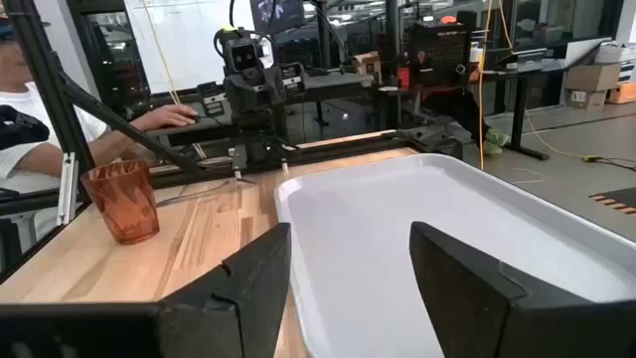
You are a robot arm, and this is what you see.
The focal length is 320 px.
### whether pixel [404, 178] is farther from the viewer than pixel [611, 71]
Nope.

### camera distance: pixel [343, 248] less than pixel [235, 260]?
Nope.

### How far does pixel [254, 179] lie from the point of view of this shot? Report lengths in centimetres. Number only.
69.4

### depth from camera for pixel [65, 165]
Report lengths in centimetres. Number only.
63.1

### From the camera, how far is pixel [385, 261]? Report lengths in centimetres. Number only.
38.8

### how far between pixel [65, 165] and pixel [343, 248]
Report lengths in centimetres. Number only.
59.0

